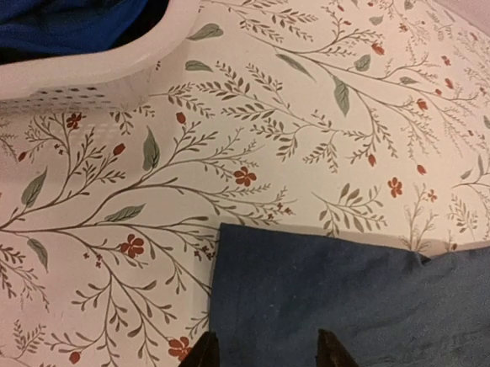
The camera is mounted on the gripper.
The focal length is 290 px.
**Does the right half of the photo contain more or less of the bright royal-blue garment at [56, 27] than the left half?**
less

**Would nudging the camera rightward bring the basket at [111, 80] closer to the middle of the view?**
no

